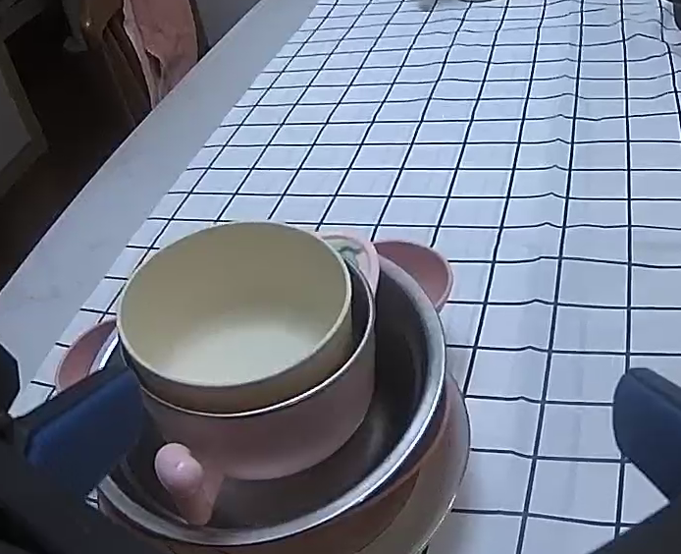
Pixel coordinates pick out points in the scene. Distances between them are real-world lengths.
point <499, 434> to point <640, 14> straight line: 21.9 inches
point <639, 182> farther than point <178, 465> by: 9.5 inches
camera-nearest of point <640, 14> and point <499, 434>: Point <499, 434>
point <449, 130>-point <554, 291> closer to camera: Point <554, 291>
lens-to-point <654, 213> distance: 19.4 inches
